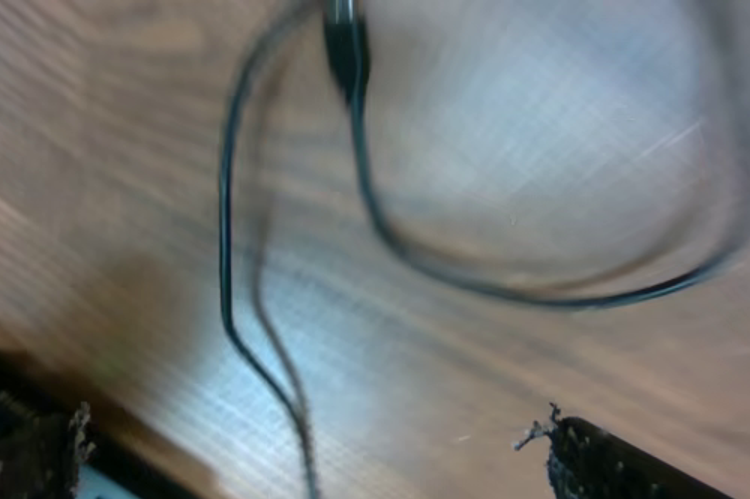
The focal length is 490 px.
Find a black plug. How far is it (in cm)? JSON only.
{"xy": [347, 30], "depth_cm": 19.8}
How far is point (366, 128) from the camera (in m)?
0.207
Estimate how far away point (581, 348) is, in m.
0.220
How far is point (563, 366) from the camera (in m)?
0.223
